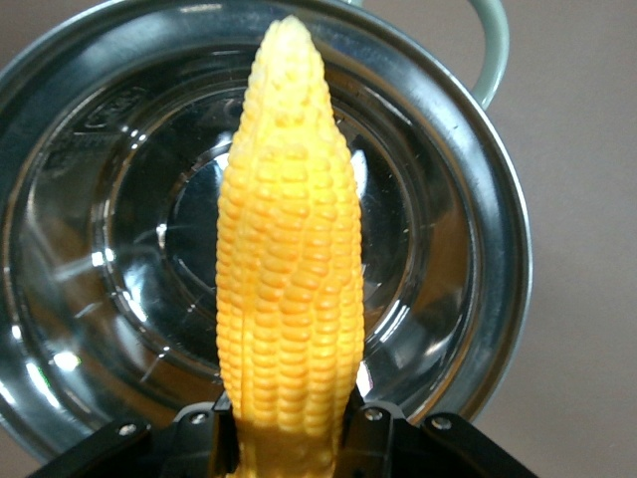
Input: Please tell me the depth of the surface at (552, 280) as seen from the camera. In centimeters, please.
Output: 31.2 centimeters
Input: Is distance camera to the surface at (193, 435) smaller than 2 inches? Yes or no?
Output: no
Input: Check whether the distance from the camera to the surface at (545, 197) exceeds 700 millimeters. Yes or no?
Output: no
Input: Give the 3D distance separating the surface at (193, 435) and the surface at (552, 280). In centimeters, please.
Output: 30.6 centimeters
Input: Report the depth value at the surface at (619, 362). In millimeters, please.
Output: 339 millimeters
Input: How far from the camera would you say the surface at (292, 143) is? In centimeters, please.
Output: 10.2 centimeters
